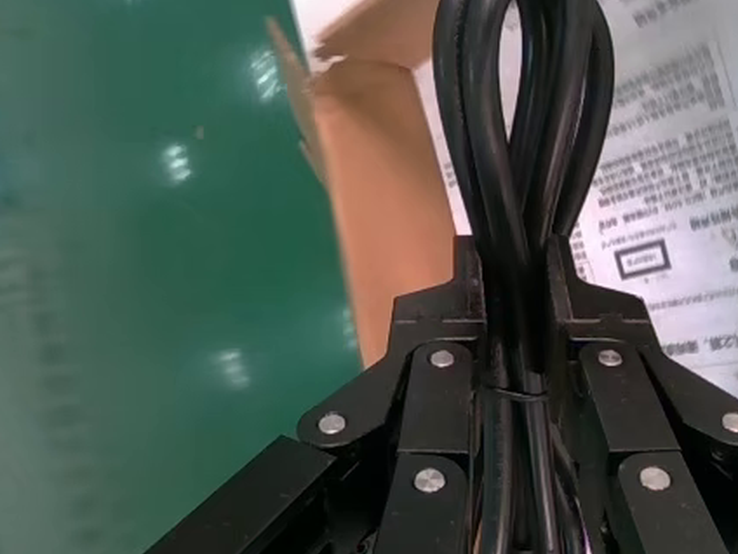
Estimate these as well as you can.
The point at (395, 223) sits 30.1 cm from the camera.
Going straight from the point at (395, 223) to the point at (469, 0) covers 16.0 cm.
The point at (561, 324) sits 13.0 cm from the camera.
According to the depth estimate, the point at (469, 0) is 14.5 cm from the camera.
